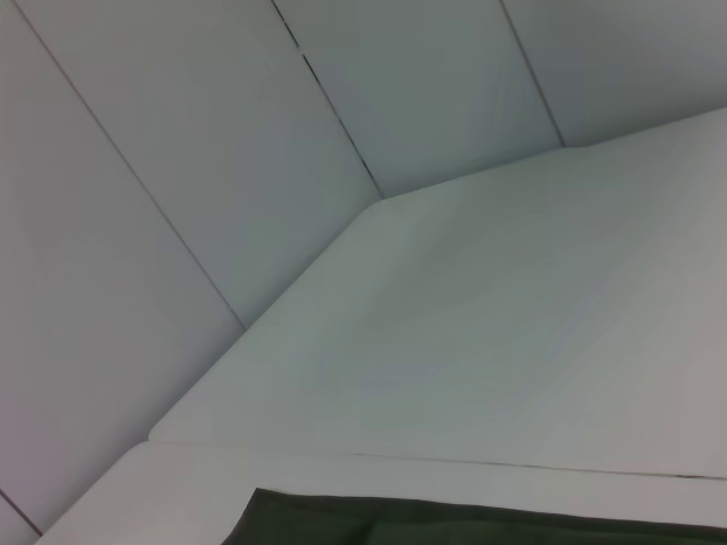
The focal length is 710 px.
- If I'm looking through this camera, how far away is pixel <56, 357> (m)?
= 0.888
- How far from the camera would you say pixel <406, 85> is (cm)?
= 105.9
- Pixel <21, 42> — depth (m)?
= 0.869
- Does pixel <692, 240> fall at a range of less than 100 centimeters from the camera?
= Yes
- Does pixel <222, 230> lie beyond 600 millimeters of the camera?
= Yes
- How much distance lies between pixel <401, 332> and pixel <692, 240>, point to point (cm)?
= 30.6
